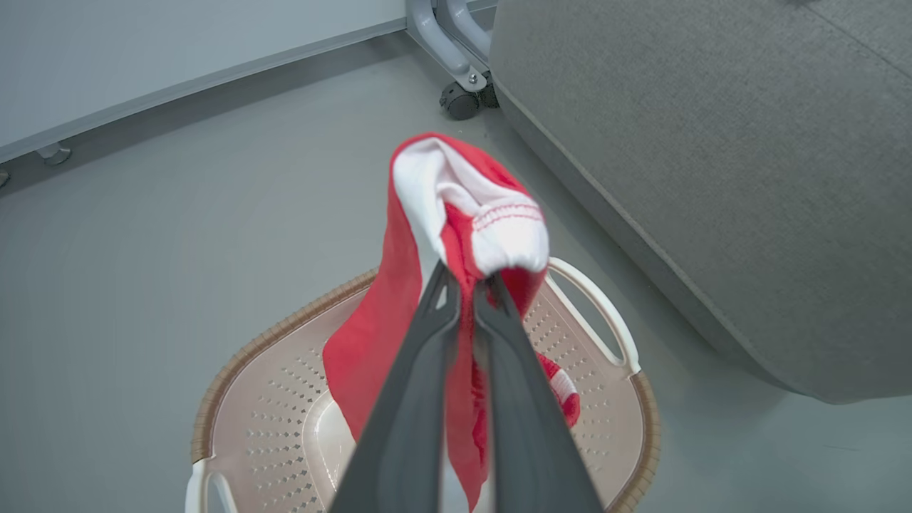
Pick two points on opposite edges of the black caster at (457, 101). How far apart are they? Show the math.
Real size ≈ 6.2 cm
Edges: (442, 92), (476, 113)
Size in pixels = √((476 − 442)² + (113 − 92)²) = 40 px
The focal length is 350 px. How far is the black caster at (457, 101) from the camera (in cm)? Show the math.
Depth = focal length × real size / size in pixels = 350 × 6.2 / 40 = 54.2 cm
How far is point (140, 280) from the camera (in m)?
0.414
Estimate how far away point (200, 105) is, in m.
0.555
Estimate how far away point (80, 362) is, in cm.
36.4
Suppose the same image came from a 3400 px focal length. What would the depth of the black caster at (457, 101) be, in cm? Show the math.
Depth = focal length × real size / size in pixels = 3400 × 6.2 / 40 = 527.0 cm
